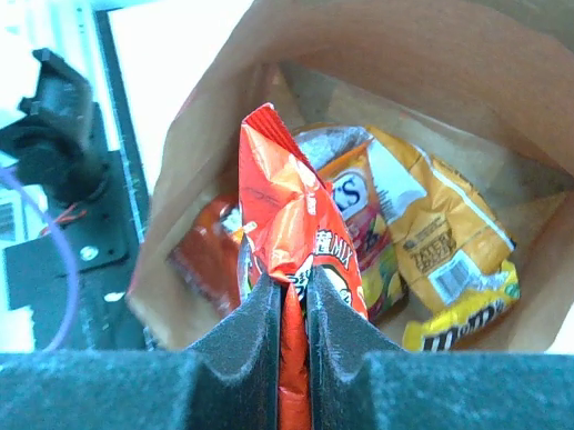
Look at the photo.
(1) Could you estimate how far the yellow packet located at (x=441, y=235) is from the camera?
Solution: Approximately 0.389m.
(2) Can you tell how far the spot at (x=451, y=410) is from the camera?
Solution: Approximately 0.031m.
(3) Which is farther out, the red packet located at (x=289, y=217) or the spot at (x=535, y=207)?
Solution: The spot at (x=535, y=207).
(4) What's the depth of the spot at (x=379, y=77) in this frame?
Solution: Approximately 0.387m.
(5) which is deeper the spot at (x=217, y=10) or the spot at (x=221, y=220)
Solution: The spot at (x=217, y=10).
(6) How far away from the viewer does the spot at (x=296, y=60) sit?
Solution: Approximately 0.425m.
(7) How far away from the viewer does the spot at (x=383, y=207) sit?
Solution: Approximately 0.385m.
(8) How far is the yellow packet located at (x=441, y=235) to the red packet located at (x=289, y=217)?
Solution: Approximately 0.297m.
